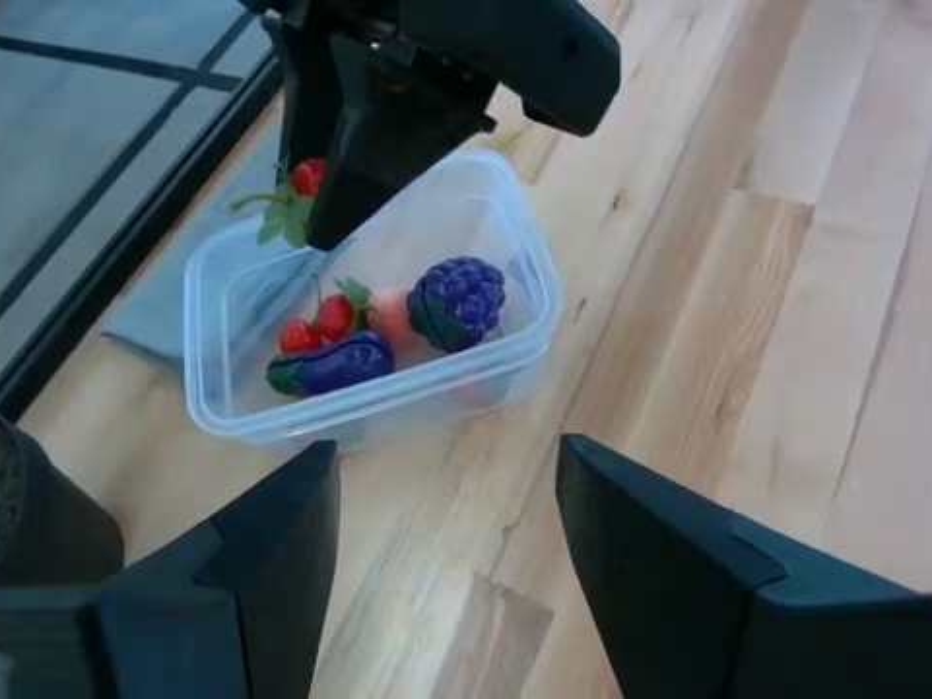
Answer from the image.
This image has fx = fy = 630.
Which image direction, right or left, takes a centred tool away from the small red fruit at x=299, y=338?
Answer: right
If the robot shifts sideways to the camera's right, does it go away from or toward the small red fruit at x=299, y=338?
Answer: away from
